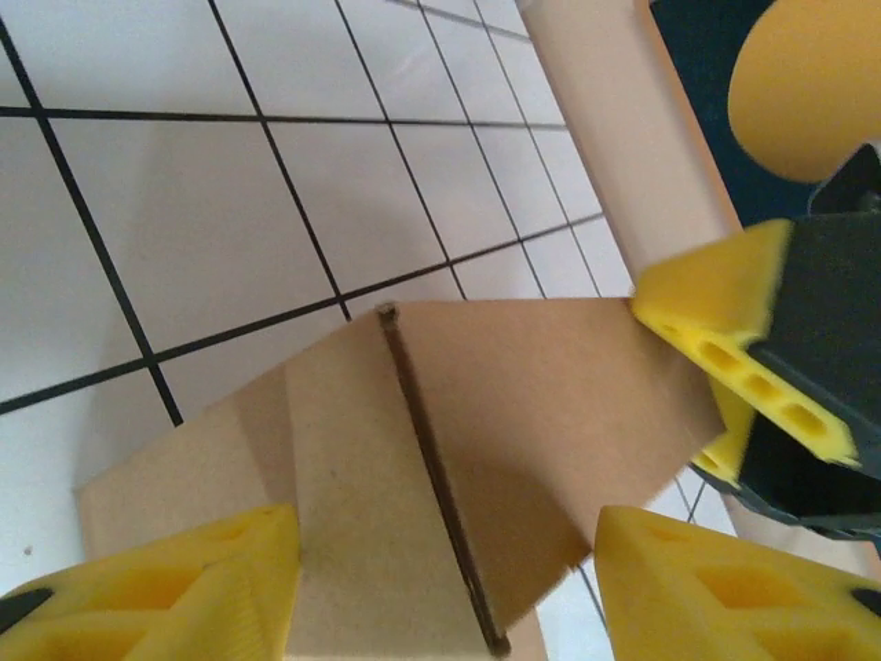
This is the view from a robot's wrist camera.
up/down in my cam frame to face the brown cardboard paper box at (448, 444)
Up.
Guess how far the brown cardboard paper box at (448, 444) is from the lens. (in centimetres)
8.3 centimetres.
